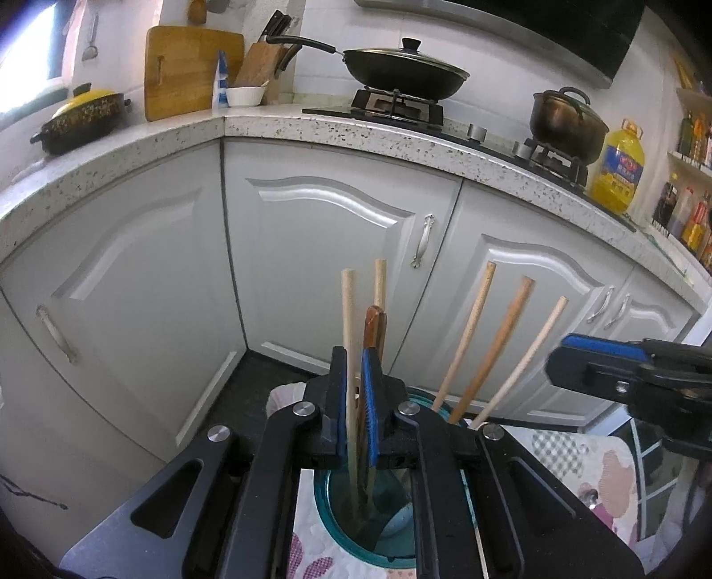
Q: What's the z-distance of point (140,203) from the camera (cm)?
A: 30.4 cm
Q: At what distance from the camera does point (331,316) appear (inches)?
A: 25.5 in
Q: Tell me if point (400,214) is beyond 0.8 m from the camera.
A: No
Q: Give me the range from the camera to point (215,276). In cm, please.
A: 58.3 cm
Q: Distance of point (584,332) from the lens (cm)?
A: 47.5 cm
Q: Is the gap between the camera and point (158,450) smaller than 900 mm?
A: Yes
